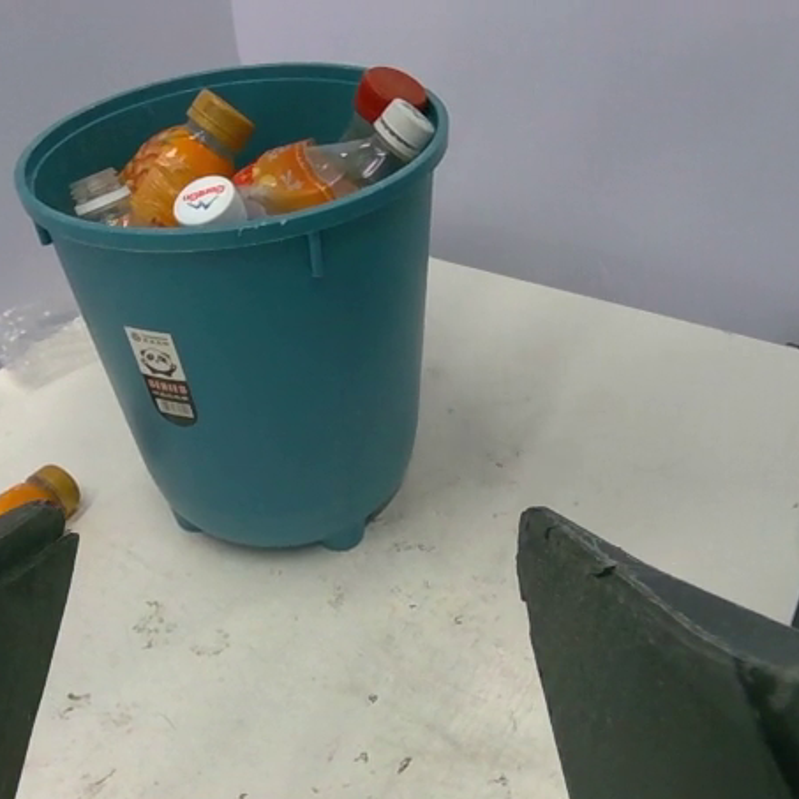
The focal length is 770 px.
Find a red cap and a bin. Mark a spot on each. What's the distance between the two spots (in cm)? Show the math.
Red cap: pixel (388, 87), depth ≈ 43.4 cm
Bin: pixel (254, 318), depth ≈ 38.7 cm
Offset across the image ≈ 15.7 cm
Depth offset = 43.4 − 38.7 = 4.7 cm
Straight-line distance = √(offset across the image² + depth offset²) = √(15.7² + 4.7²) = 16.4 cm
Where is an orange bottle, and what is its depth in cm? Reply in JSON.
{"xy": [191, 150], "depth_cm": 47.0}
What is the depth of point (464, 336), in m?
0.729
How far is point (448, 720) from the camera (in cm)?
44.8
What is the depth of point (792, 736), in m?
0.062
